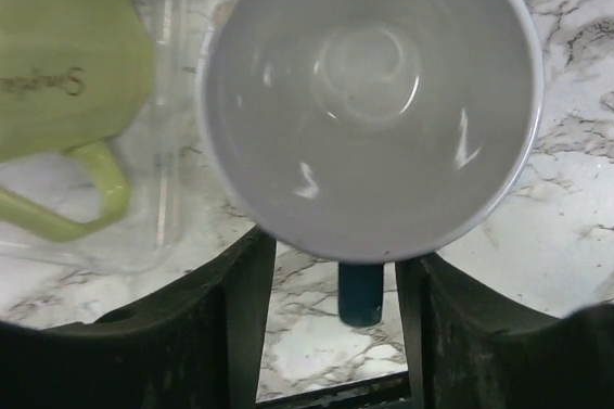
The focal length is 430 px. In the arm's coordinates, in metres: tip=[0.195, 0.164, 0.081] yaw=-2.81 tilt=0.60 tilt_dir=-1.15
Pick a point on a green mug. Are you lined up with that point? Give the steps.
Green mug: at (76, 45)
Spot straight below the gripper: (333, 238)
Offset right in the picture ~ -0.089 m
Offset up in the picture ~ 0.067 m
Picture right, in the arm's axes = (cos(yaw), sin(yaw)) = (cos(-2.81), sin(-2.81)) = (-0.946, -0.326)
Picture up, in the arm's axes = (-sin(yaw), cos(yaw)) = (0.326, -0.946)
Move = offset right * picture right + offset up * picture up = -0.089 * (-0.946, -0.326) + 0.067 * (0.326, -0.946) = (0.106, -0.034) m
New position = tip + move = (0.195, 0.164) + (0.106, -0.034) = (0.301, 0.130) m
Distance to move = sqrt(0.106**2 + (-0.034)**2) = 0.111 m
Lined up (within 0.02 m)? 0.111 >= 0.02, so no
